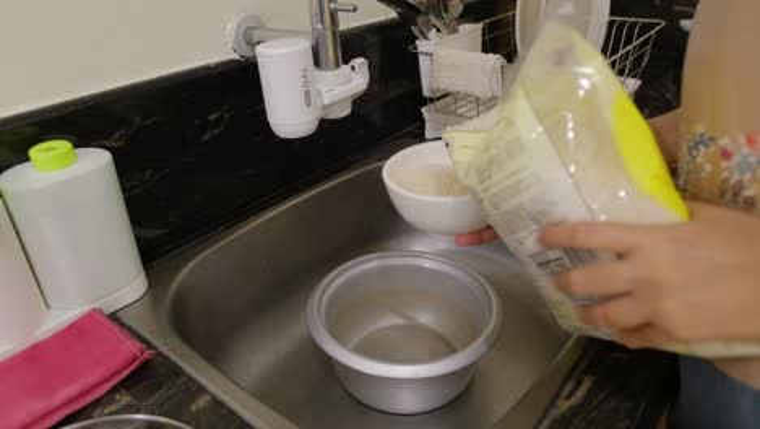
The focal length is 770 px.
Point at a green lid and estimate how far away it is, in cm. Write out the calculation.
Position in the image: (52, 155)
Endpoints: (30, 158), (75, 151)
Apparent size = √((75 - 30)² + (158 - 151)²) = 46 px
Real size ≈ 4.6 cm
Distance = focal length · real size / apparent size = 770 · 4.6 / 46 = 77.0 cm
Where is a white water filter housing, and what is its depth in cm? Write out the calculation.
Position in the image: (289, 86)
Endpoints: (280, 39), (299, 137)
Apparent size = √((299 - 280)² + (137 - 39)²) = 100 px
Real size ≈ 10.9 cm
Distance = focal length · real size / apparent size = 770 · 10.9 / 100 = 83.9 cm
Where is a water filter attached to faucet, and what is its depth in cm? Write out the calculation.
Position in the image: (302, 69)
Endpoints: (254, 15), (335, 117)
Apparent size = √((335 - 254)² + (117 - 15)²) = 130 px
Real size ≈ 14.7 cm
Distance = focal length · real size / apparent size = 770 · 14.7 / 130 = 87.1 cm
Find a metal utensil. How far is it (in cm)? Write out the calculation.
Position in the image: (405, 329)
Endpoints: (307, 320), (497, 335)
Apparent size = √((497 - 307)² + (335 - 320)²) = 191 px
Real size ≈ 23.7 cm
Distance = focal length · real size / apparent size = 770 · 23.7 / 191 = 95.5 cm
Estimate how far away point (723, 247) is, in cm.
58.6
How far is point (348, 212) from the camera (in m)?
1.12
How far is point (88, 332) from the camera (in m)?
0.79
